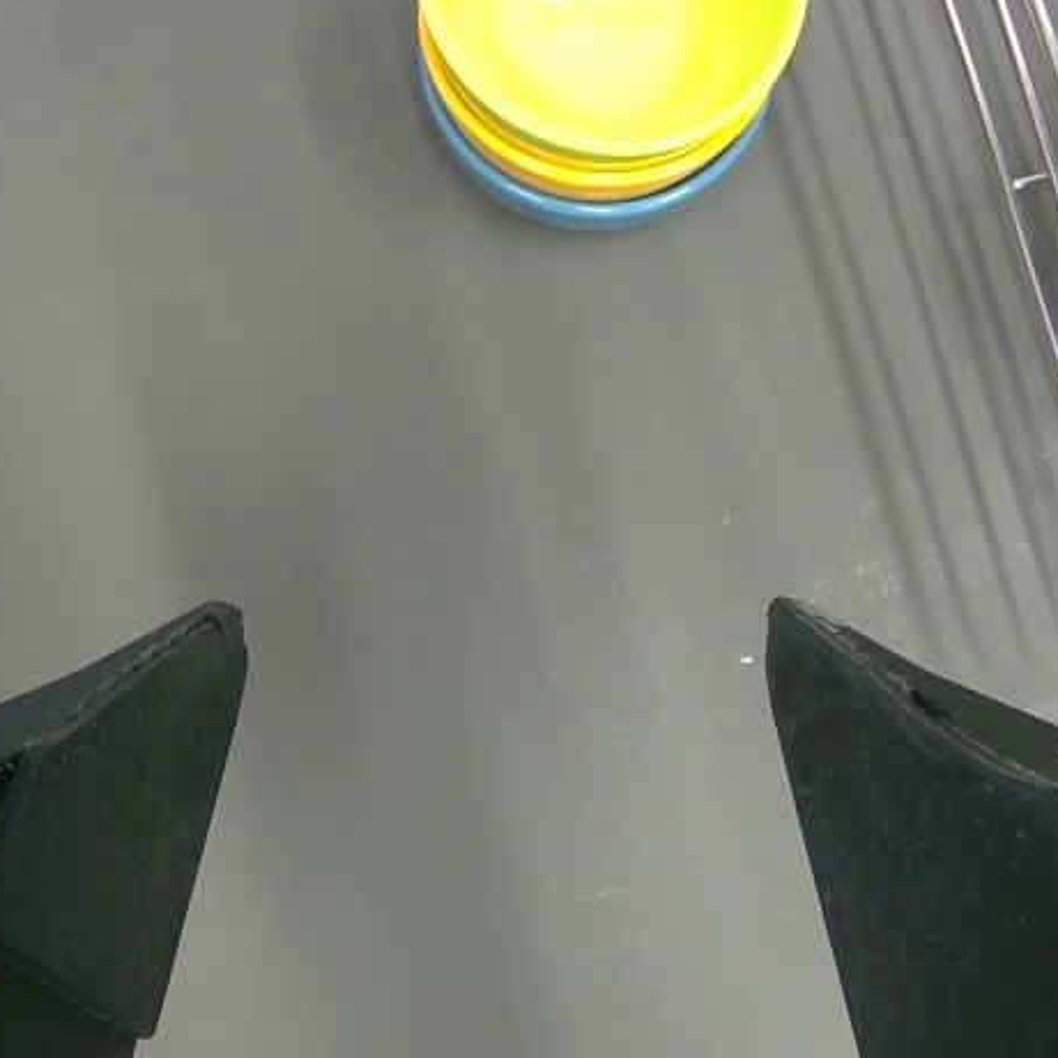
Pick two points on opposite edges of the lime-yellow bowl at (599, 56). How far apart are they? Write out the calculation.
Real size ≈ 9.9 cm
Edges: (442, 57), (790, 57)
Size in pixels = 790 - 442 = 348 px
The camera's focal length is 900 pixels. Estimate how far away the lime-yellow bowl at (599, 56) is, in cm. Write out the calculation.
Depth = focal length × real size / size in pixels = 900 × 9.9 / 348 = 25.6 cm
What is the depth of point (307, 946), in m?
0.303
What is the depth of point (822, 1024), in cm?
30.4
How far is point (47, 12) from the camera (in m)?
0.332
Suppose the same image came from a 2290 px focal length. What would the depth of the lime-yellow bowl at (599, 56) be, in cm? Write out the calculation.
Depth = focal length × real size / size in pixels = 2290 × 9.9 / 348 = 65.1 cm
